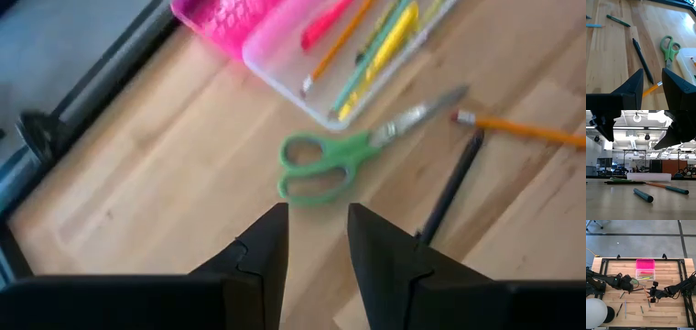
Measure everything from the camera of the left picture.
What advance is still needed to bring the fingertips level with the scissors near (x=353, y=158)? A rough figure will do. 16 cm
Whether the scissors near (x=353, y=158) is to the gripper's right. yes
